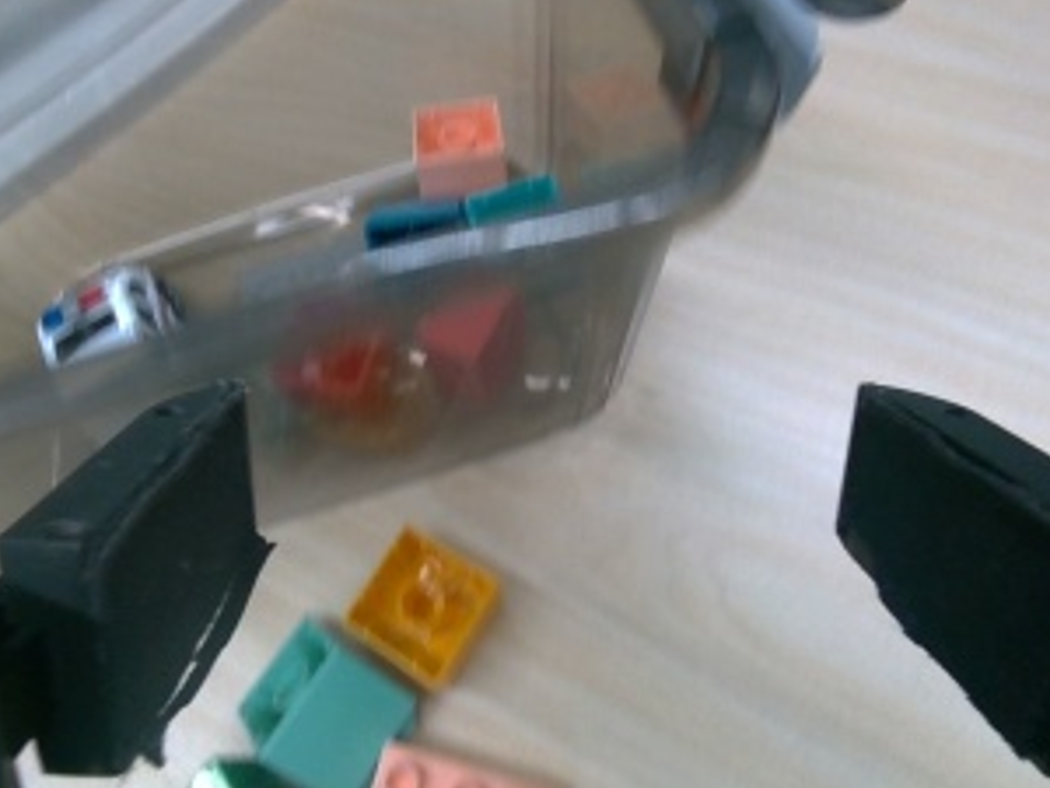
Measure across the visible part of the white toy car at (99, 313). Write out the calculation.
Actual size: about 4.3 cm
Opposite edges: (40, 333), (166, 291)
Apparent size = sqrt((166 - 40)^2 + (333 - 291)^2) = 133 px
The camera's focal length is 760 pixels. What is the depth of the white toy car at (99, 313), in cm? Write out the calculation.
Distance from the camera = focal length * actual size / apparent size = 760 * 4.3 / 133 = 24.6 cm
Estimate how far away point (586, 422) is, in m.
0.245
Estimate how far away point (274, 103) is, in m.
0.330
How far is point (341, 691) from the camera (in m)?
0.193
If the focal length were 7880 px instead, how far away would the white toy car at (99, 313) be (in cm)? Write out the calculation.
Distance from the camera = focal length * actual size / apparent size = 7880 * 4.3 / 133 = 254.8 cm
